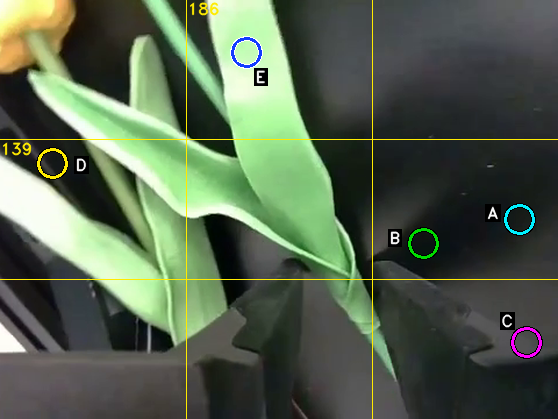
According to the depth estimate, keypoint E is 8.9 cm from the camera.
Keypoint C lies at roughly 5.8 cm from the camera.
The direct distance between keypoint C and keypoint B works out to 4.2 cm.
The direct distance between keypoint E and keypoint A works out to 7.7 cm.
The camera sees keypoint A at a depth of 8.7 cm.
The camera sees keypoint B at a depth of 9.8 cm.
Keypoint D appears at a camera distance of 12.6 cm.
